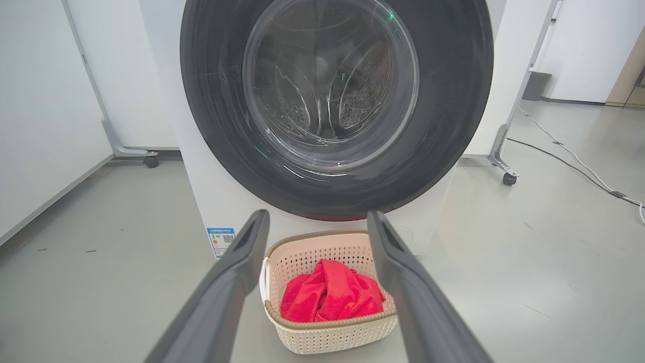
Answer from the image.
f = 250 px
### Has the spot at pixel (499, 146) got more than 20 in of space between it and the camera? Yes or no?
Yes

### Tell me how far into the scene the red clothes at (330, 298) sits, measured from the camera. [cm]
44 cm

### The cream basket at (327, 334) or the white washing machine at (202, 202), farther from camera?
The white washing machine

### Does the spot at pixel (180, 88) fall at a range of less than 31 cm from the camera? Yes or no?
No

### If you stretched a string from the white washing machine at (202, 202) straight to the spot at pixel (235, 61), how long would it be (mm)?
301 mm

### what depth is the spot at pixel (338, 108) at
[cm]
49 cm

